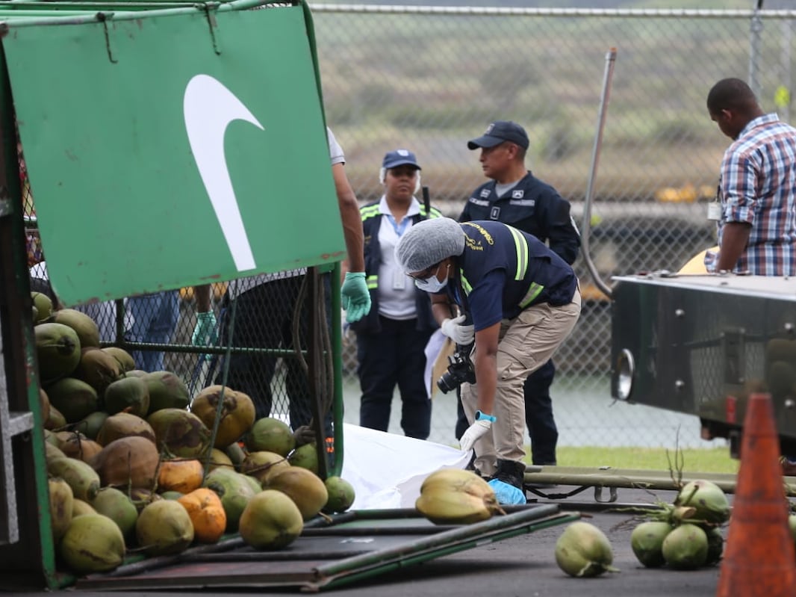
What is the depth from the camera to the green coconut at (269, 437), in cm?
1175.0
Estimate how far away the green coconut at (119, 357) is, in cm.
1184.4
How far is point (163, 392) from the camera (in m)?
11.562
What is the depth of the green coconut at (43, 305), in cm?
1172.7
